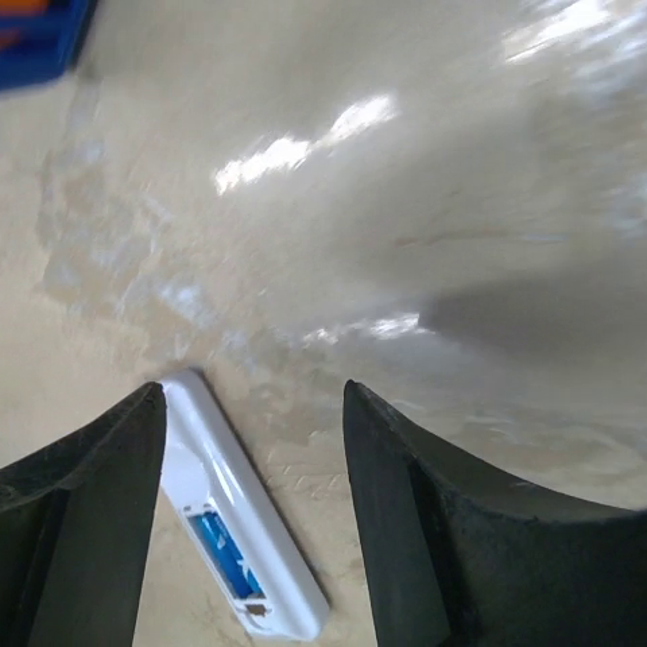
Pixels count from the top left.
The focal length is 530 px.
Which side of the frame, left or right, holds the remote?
left
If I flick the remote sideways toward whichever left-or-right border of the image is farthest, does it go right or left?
right
